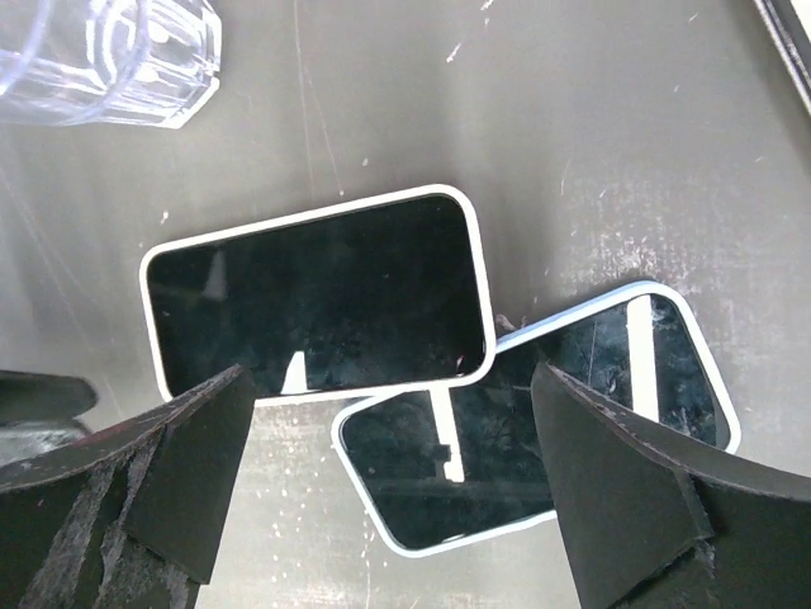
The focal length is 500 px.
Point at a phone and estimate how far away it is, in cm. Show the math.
Position in the image: (352, 298)
Opposite edges: (302, 213), (332, 397)
Apparent span = √((332 - 302)² + (397 - 213)²) = 186 px
True span ≈ 7.5 cm
Depth = focal length × true span / apparent span = 500 × 7.5 / 186 = 20.2 cm
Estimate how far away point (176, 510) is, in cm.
9.8
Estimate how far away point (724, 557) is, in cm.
6.2
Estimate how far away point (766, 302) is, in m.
0.18
